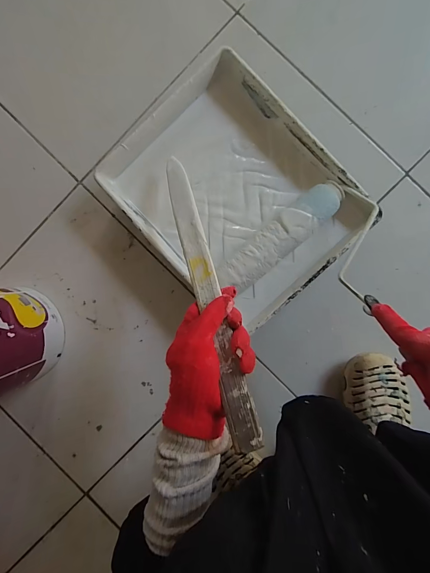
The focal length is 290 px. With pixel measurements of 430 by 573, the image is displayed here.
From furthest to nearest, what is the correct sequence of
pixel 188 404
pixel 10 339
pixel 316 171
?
pixel 316 171 > pixel 10 339 > pixel 188 404

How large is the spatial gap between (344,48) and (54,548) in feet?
4.196

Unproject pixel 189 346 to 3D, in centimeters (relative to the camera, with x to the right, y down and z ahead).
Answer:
(-2.4, 5.6, 26.7)

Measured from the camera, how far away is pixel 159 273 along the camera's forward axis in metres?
0.509

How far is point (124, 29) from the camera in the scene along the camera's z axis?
1.663ft

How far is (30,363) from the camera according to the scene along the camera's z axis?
44.1 cm

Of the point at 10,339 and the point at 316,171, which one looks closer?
the point at 10,339

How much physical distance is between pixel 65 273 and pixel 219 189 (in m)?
0.315

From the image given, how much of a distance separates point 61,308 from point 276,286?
379 mm

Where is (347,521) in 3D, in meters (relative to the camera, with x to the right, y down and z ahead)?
(0.105, 0.187, 0.229)

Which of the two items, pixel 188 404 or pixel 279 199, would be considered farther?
pixel 279 199

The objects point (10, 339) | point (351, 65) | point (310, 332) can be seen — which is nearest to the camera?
point (10, 339)

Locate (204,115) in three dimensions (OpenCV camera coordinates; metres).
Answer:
(-0.016, -0.274, 0.461)

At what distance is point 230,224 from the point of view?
470 millimetres

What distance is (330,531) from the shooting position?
0.221m

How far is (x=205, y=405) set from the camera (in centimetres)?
25.8

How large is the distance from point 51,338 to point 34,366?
5.9cm

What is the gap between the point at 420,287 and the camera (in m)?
0.486

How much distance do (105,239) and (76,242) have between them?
5.5 cm

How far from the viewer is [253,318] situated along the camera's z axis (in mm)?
458

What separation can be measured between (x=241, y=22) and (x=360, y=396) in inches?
25.76

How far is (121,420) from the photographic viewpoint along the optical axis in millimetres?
526
